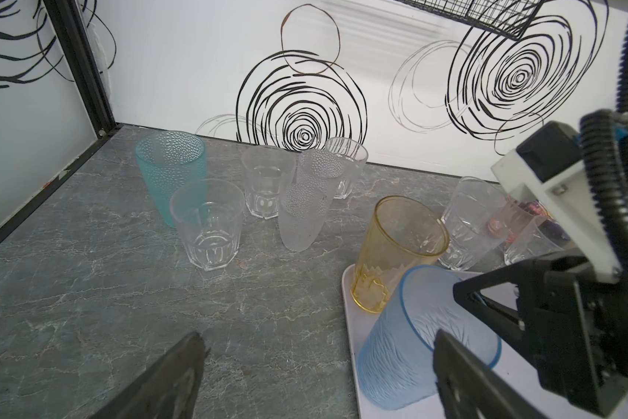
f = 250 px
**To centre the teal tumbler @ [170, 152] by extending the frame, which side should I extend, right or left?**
Left.

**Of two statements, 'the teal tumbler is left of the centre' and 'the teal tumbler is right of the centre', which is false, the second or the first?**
The second.

